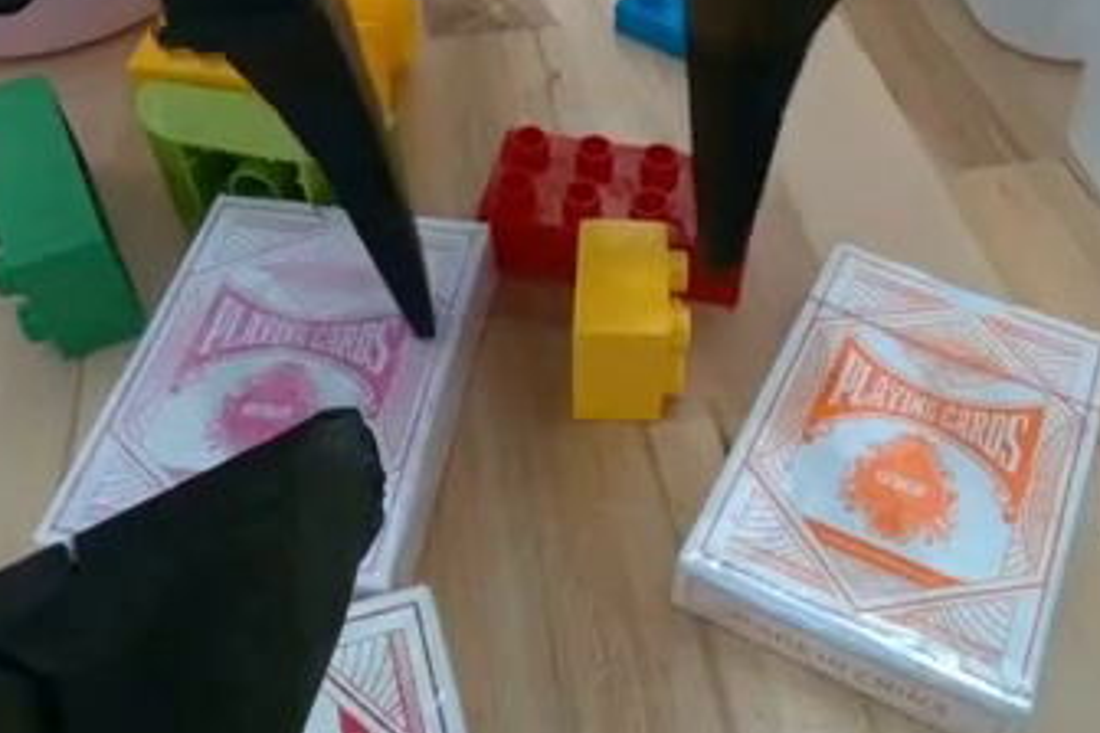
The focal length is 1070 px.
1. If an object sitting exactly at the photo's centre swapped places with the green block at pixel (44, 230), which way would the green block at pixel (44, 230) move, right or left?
right
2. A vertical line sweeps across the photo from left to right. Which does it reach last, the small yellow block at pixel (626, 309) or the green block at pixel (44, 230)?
the small yellow block
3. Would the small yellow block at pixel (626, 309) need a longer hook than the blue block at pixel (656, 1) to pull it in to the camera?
no
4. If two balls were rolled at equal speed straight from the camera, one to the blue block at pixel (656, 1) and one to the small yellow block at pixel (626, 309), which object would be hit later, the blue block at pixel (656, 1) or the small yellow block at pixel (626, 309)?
the blue block
